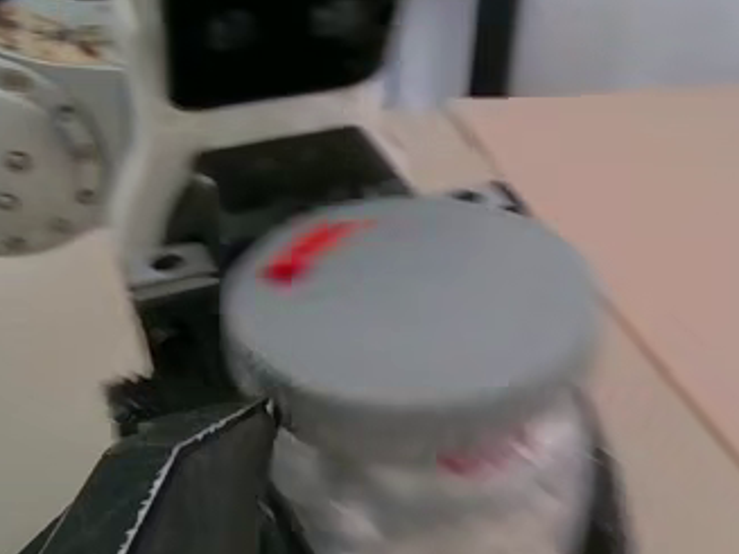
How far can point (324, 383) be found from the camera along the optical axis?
106mm

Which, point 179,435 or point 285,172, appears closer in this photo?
point 179,435

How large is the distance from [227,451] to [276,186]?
8.2 centimetres

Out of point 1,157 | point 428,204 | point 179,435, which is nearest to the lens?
point 179,435

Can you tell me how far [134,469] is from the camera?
0.07 m

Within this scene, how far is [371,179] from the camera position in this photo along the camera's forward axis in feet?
0.54

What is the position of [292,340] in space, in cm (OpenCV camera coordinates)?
(-0.9, 0.8, 11.3)

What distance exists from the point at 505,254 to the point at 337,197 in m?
0.04

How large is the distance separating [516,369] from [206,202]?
0.262 ft

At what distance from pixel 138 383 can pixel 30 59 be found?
93mm

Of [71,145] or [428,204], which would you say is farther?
[71,145]

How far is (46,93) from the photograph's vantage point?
0.722 feet

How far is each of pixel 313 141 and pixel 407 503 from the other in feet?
0.28

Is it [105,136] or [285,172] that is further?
[105,136]

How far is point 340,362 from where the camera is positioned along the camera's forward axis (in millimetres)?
109

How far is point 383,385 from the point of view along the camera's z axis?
0.10 meters

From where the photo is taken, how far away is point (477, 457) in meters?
0.11

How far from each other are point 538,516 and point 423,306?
0.03m

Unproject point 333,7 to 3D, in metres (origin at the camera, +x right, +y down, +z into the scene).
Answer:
(-0.005, -0.043, 0.150)

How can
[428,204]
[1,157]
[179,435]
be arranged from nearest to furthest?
1. [179,435]
2. [428,204]
3. [1,157]

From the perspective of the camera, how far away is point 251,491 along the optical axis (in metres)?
0.10

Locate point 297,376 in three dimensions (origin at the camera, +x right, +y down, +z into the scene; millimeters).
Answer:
(-8, 12, 107)

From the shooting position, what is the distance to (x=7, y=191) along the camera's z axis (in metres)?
0.23
